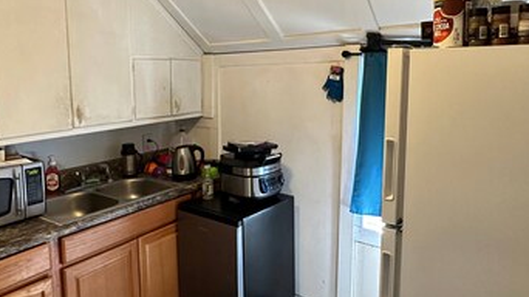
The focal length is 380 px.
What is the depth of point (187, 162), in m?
2.650
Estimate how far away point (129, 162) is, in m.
2.748
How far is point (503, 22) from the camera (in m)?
1.002
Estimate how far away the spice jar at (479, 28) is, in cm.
105.3
